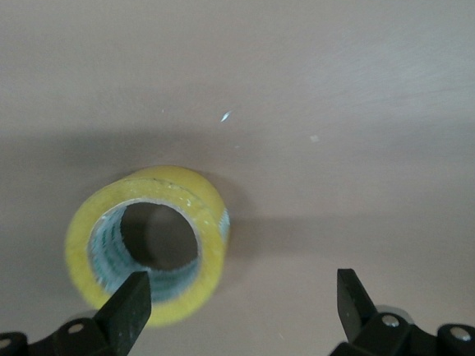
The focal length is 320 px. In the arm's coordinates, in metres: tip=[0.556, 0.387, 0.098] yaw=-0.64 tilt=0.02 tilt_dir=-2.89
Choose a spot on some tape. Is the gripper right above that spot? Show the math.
Tape: at (99, 261)
Going straight down, the gripper lands at: (252, 217)
Gap right in the image ≈ -0.108 m
Gap up in the image ≈ -0.019 m
Image right, in the arm's axes = (cos(yaw), sin(yaw)) = (cos(-0.64), sin(-0.64)) = (0.802, -0.597)
Image up, in the arm's axes = (-sin(yaw), cos(yaw)) = (0.597, 0.802)
Move = gap right × image right + gap up × image up = -0.108 × (0.802, -0.597) + (-0.019) × (0.597, 0.802) = (-0.098, 0.049) m
Goal = tip + move = (0.556, 0.387) + (-0.098, 0.049) = (0.458, 0.436) m
Distance to move = √((-0.098)² + 0.049²) = 0.110 m
Lined up (within 0.02 m)? 0.110 ≥ 0.02, so no
